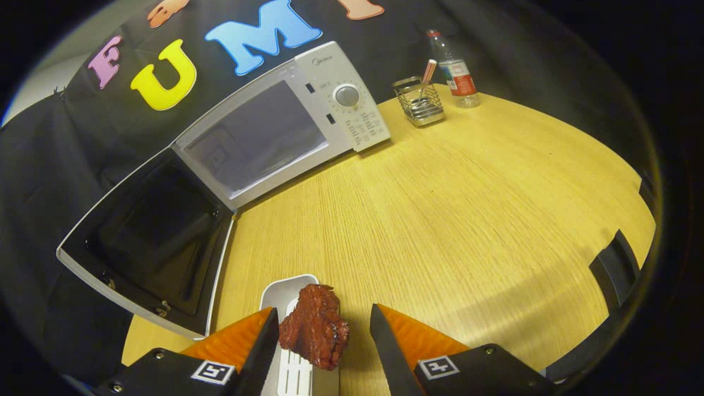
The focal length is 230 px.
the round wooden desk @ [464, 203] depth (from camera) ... 22.7 centimetres
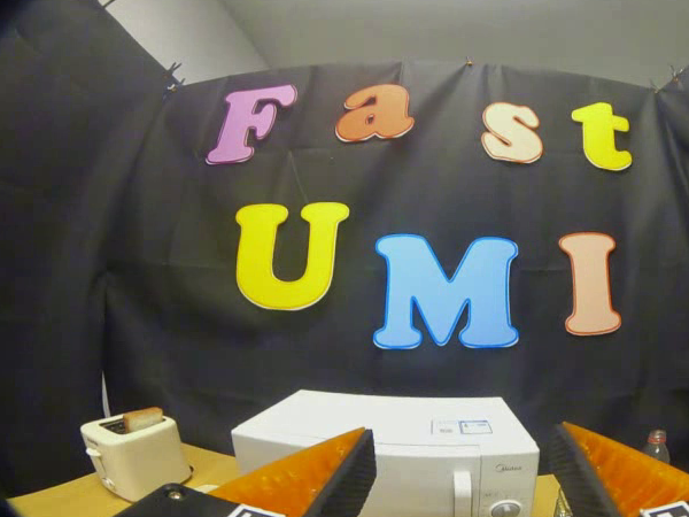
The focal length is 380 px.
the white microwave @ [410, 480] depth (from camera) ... 35.1 centimetres
